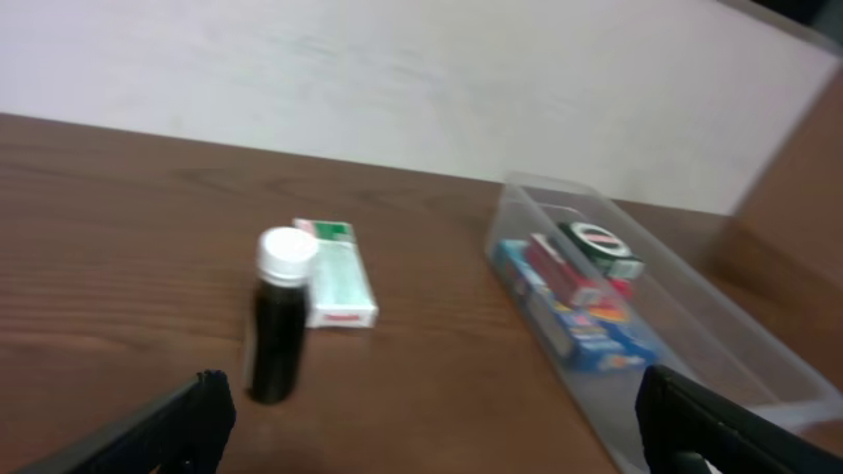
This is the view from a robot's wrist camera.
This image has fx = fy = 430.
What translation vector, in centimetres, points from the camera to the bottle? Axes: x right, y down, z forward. (-7.3, 0.5, 22.8)
